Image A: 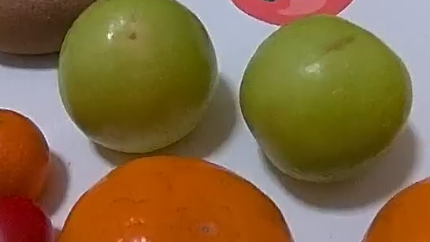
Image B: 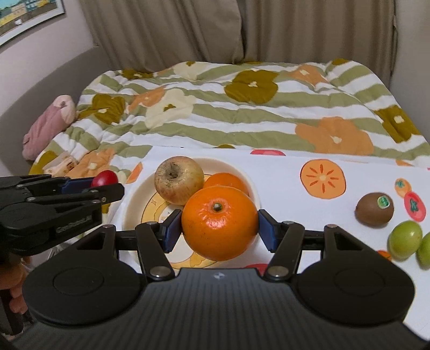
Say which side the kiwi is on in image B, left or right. right
